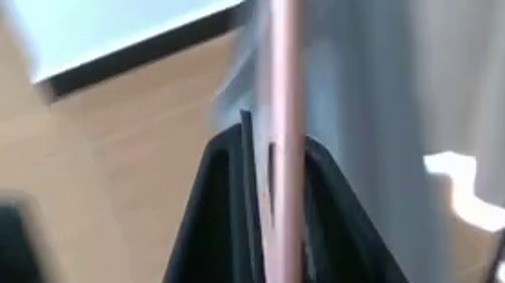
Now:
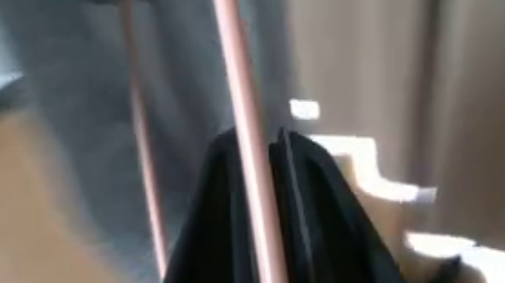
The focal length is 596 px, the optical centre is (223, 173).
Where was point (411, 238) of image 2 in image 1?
[501, 269]
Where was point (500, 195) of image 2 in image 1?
out of view
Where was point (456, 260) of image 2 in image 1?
out of view
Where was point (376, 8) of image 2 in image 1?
out of view
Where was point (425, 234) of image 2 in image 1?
out of view
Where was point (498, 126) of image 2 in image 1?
out of view
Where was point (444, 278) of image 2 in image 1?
out of view
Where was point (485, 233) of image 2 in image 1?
out of view
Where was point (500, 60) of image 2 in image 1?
out of view
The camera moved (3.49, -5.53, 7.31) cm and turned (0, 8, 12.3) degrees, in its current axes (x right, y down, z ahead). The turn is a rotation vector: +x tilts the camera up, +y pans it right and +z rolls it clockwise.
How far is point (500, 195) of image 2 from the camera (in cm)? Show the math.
In image 1: out of view, so can't triangulate
Depth ≈ 89.6 cm
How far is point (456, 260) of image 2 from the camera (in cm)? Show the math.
In image 1: out of view, so can't triangulate
Depth ≈ 114.8 cm
